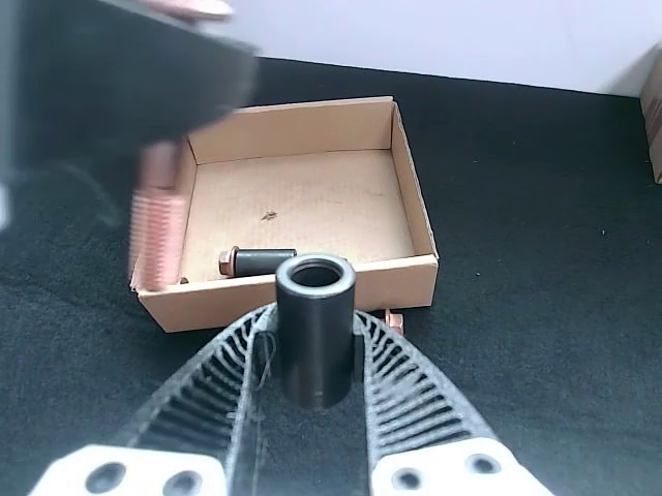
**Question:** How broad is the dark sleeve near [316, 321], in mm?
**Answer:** 18 millimeters.

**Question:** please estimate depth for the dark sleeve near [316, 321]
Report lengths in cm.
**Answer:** 11.0 centimeters.

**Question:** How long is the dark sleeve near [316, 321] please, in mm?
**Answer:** 40 millimeters.

